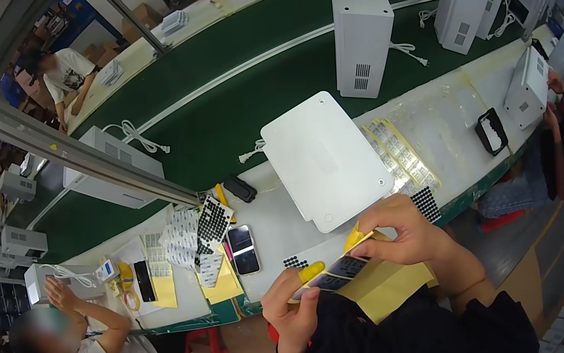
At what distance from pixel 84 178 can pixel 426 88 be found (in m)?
1.15

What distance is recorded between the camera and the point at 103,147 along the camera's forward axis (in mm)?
530

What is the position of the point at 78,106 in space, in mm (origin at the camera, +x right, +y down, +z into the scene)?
(-1361, -470, 1102)

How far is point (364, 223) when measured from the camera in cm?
20.3

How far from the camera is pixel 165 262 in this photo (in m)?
0.71

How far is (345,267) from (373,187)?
0.479 feet

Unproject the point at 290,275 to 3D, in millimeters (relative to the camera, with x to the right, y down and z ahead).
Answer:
(11, 106, 239)

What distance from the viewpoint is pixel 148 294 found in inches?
26.84

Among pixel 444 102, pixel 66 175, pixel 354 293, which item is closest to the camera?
pixel 354 293

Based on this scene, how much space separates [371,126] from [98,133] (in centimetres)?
83.3

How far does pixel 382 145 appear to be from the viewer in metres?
0.68

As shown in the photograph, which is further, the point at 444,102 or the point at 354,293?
the point at 444,102

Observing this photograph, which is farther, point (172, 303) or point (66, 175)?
point (172, 303)

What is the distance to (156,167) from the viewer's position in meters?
0.80

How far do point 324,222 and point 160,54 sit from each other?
1.22 metres

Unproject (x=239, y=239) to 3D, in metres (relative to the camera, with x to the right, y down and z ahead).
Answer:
(-0.124, 0.191, 0.692)

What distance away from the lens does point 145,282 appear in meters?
0.69

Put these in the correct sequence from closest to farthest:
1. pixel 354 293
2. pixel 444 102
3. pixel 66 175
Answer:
pixel 354 293
pixel 66 175
pixel 444 102

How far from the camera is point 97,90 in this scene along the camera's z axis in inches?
42.41

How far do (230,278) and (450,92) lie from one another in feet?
3.27

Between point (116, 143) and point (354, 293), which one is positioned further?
point (116, 143)

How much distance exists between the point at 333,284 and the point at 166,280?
0.69 meters

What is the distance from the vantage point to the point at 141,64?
1064 millimetres
